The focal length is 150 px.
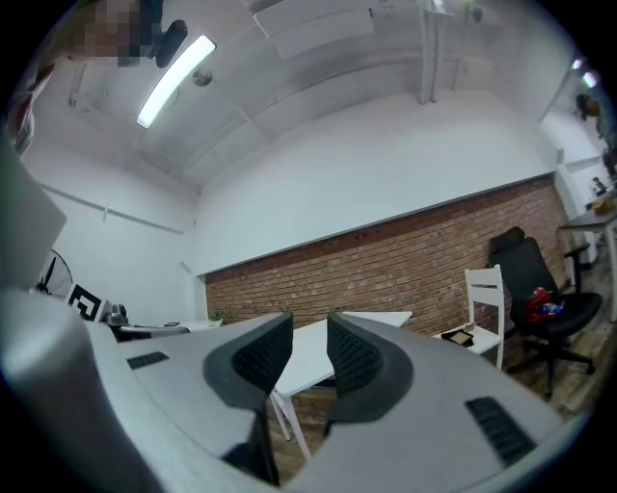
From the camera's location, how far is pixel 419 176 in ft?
3.350

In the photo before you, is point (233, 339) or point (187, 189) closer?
point (233, 339)

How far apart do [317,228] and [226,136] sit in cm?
196.8

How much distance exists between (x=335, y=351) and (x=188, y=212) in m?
3.077

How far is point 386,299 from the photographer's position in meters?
1.067

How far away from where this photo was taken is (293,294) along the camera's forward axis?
1.399 m

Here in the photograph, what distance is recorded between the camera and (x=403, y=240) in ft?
3.643

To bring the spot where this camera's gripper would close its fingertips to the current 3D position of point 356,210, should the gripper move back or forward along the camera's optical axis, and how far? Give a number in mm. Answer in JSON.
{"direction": "forward", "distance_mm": 1086}

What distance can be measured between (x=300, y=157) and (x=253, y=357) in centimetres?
185.4

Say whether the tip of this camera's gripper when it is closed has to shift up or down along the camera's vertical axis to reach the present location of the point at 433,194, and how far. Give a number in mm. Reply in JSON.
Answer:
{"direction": "up", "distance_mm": 456}

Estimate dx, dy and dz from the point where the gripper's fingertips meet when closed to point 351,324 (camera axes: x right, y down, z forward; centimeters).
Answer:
(3.6, 0.1, -2.0)

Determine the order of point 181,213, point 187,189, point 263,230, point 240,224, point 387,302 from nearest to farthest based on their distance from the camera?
point 387,302, point 263,230, point 240,224, point 181,213, point 187,189

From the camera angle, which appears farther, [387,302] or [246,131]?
[246,131]

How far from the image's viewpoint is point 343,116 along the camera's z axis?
1.471 metres

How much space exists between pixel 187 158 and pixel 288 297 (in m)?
2.719

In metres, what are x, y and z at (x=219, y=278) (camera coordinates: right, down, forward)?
(-1.291, 0.517, 1.893)

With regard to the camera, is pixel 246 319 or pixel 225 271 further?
pixel 225 271

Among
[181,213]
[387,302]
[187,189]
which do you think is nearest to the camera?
[387,302]

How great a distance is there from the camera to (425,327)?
883 millimetres

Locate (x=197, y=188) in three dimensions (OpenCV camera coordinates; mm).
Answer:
(-2220, -1106, 2393)

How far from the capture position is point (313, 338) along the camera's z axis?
27.53 inches

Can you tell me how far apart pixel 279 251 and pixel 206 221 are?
61.49 inches

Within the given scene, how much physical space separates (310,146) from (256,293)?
6.031ft

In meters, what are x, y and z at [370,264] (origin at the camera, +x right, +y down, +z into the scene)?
(0.537, 0.181, 1.183)

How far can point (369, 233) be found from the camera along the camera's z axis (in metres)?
1.239

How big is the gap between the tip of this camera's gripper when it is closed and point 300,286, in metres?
1.336

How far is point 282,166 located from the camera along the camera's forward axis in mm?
1647
